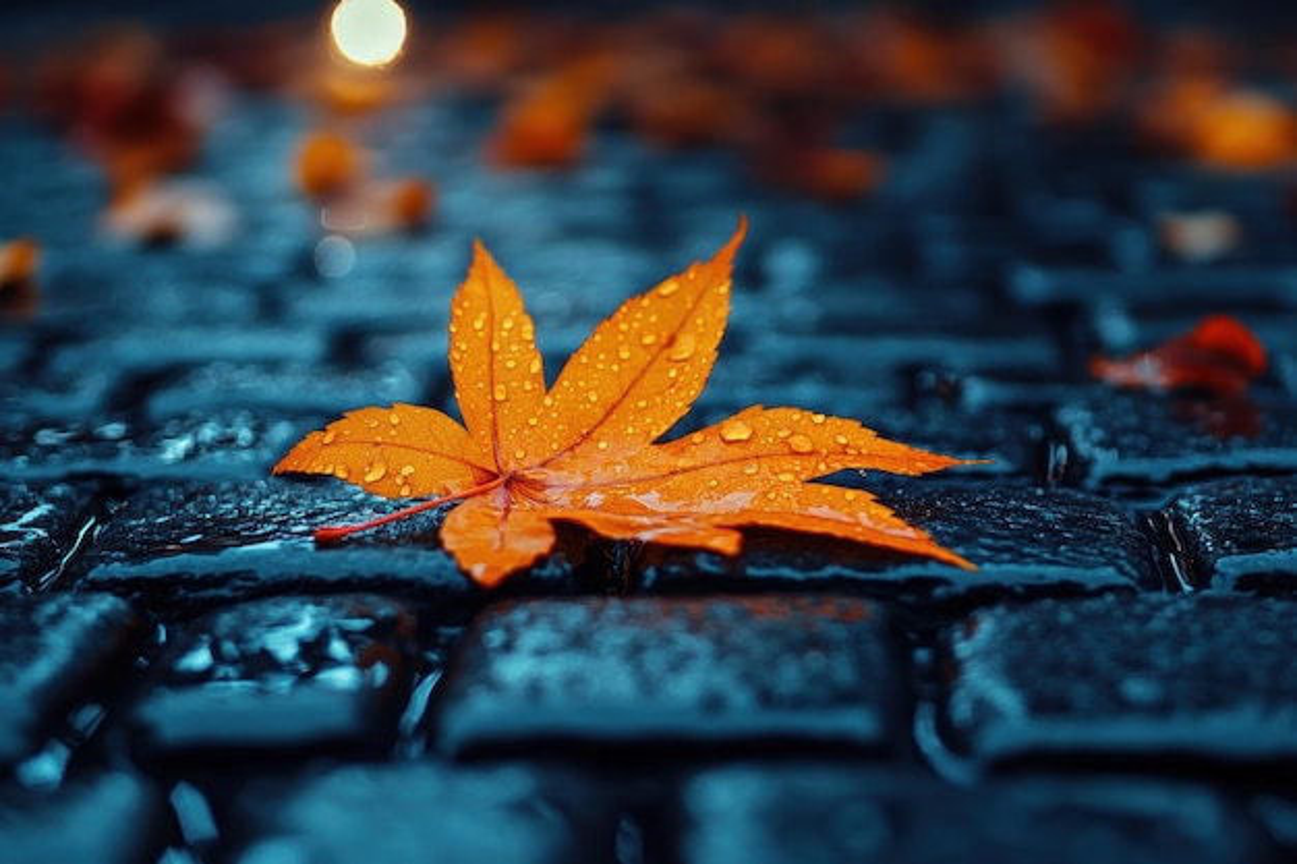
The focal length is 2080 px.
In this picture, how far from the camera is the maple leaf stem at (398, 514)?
319 mm.

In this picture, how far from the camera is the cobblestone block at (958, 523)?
326 mm.

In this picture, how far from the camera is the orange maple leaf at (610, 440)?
324 mm.

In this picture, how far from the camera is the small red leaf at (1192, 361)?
410 mm.

